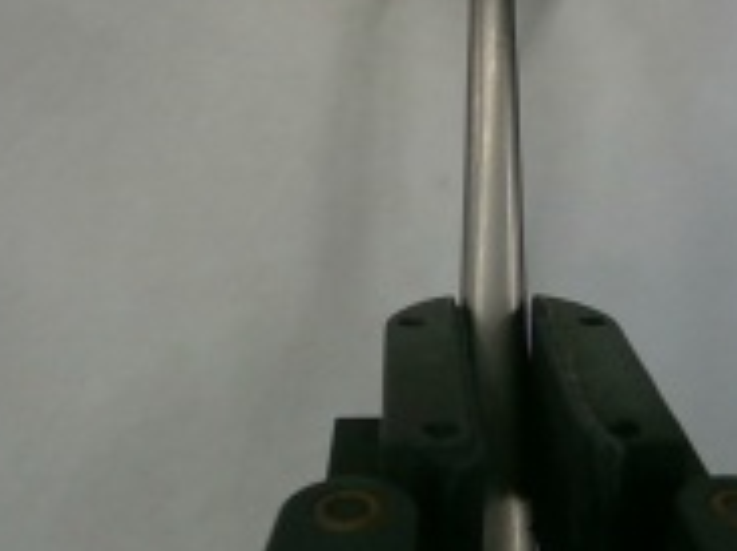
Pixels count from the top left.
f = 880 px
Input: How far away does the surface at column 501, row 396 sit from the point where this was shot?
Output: The surface at column 501, row 396 sits about 3.7 inches away.
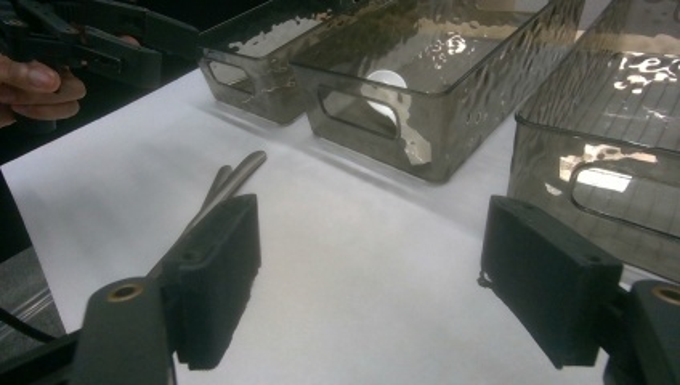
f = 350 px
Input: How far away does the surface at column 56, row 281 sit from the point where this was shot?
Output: The surface at column 56, row 281 sits about 10.7 inches away.
